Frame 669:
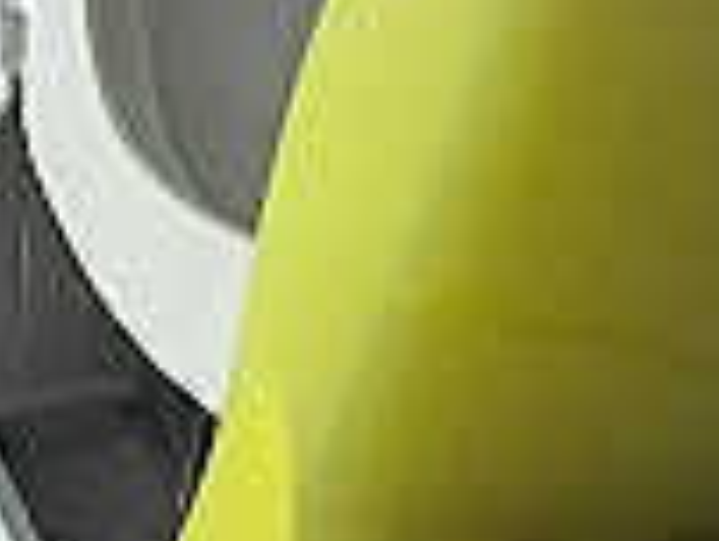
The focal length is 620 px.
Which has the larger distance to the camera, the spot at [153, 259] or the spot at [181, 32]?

spot at [181, 32]

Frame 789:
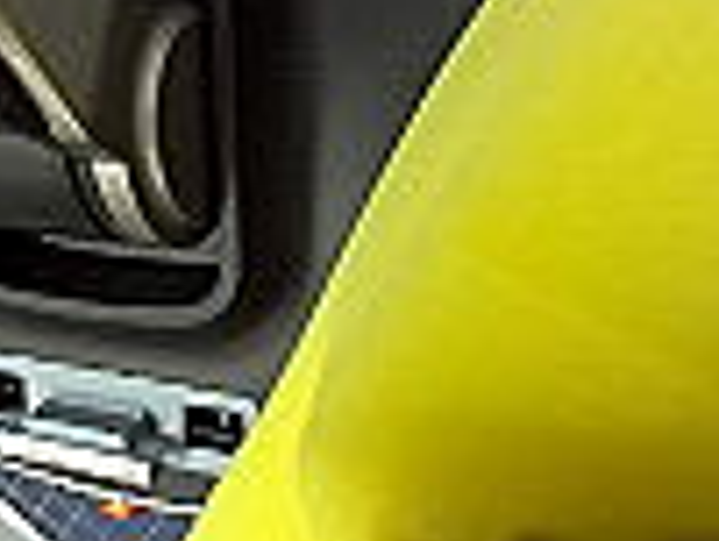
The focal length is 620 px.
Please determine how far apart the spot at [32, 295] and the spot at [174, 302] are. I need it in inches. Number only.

3.6

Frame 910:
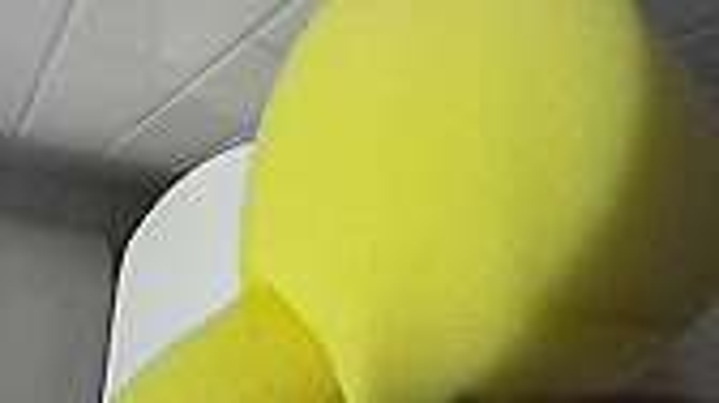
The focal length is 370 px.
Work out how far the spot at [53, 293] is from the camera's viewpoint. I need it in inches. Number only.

17.6

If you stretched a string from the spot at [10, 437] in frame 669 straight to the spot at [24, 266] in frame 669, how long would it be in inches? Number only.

10.8

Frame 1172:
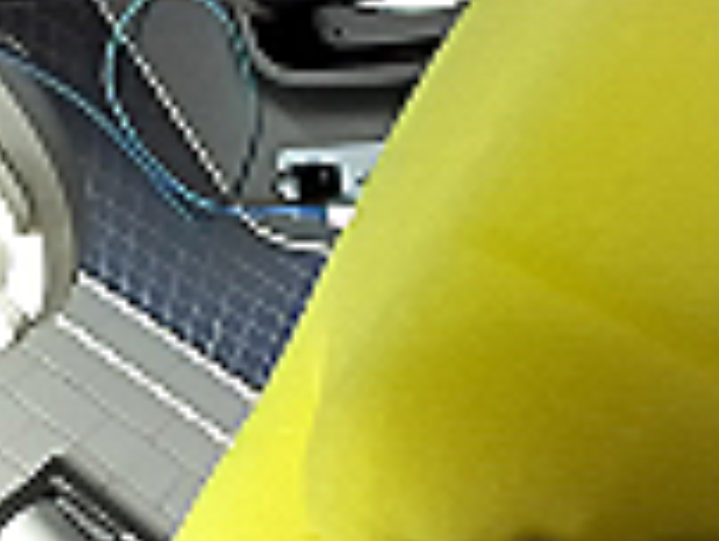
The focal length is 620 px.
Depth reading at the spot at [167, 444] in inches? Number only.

39.1

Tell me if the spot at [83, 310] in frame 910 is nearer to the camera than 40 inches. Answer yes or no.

Yes.

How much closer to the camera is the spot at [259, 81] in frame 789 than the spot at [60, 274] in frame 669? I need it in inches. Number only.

20.7

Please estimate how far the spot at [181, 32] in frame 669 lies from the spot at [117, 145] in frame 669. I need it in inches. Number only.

4.1

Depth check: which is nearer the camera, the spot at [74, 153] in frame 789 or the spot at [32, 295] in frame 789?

spot at [74, 153] in frame 789

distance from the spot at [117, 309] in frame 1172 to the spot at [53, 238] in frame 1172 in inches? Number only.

23.9

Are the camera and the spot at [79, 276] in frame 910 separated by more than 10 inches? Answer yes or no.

Yes.

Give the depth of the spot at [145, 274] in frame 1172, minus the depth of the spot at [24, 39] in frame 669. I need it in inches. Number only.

28.5

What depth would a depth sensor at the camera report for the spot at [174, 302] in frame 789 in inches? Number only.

13.5

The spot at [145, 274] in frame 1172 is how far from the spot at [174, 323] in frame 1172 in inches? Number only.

4.0

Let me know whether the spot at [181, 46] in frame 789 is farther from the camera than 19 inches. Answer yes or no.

No.

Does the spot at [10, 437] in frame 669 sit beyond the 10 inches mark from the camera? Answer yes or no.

Yes.

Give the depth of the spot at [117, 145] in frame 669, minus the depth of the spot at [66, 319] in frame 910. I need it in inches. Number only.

-5.7

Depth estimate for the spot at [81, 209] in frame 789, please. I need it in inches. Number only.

10.7

